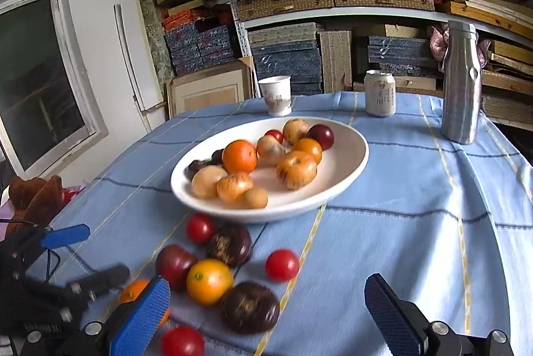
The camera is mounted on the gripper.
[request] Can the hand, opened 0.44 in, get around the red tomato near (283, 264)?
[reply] no
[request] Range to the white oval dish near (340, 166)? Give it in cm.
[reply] 29.6 cm
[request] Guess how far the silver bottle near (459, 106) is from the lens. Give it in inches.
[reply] 11.2 in
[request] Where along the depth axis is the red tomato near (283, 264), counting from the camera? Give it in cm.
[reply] 18.6 cm
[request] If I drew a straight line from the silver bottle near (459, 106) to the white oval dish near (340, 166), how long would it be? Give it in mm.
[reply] 252 mm
